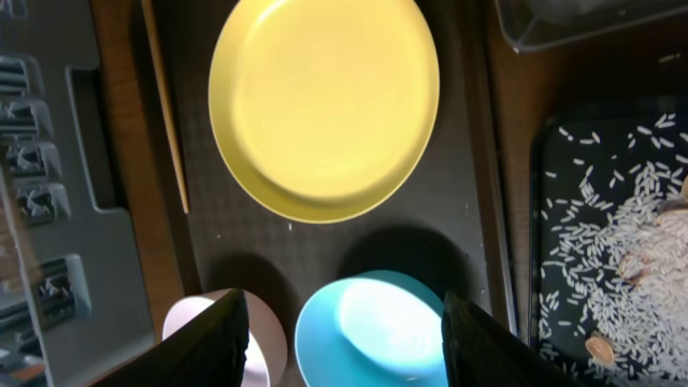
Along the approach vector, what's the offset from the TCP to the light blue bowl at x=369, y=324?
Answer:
Approx. 13.5 centimetres
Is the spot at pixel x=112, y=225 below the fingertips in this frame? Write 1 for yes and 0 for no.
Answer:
0
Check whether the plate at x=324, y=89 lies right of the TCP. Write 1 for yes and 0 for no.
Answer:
0
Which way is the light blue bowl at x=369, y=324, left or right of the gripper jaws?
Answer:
Right
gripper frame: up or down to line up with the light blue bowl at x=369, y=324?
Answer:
Down
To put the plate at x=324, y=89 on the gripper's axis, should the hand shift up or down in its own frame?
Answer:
Up
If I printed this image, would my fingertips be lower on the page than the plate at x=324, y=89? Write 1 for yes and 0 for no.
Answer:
1
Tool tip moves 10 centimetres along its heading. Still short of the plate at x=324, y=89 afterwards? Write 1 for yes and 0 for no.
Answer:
1
